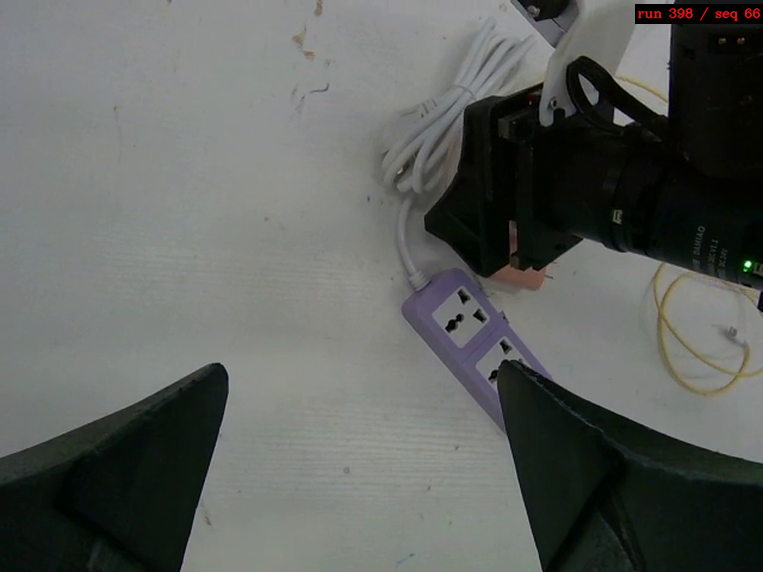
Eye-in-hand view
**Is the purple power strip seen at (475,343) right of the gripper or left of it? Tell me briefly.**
Easy: right.

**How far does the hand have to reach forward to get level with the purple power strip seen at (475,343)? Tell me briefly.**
I'd say 113 mm.

